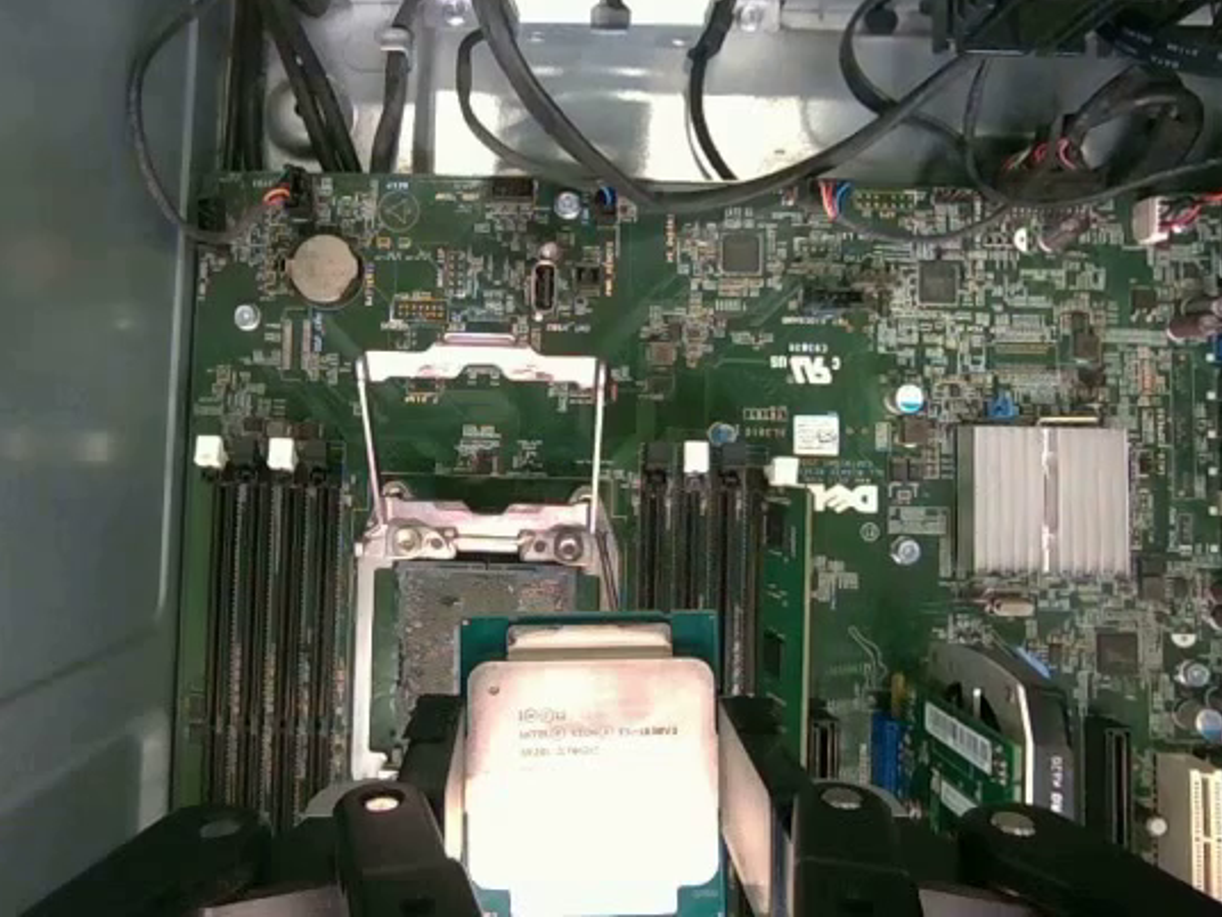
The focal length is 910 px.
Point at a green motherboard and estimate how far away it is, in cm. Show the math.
Pixel: (805, 368)
Edge pixels: (188, 498), (1209, 498)
Size in pixels = 1209 − 188 = 1021 px
True size ≈ 29.7 cm
Depth = focal length × true size / size in pixels = 910 × 29.7 / 1021 = 26.5 cm
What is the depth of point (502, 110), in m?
0.28
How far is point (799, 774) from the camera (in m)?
0.12
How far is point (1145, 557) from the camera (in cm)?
25.8
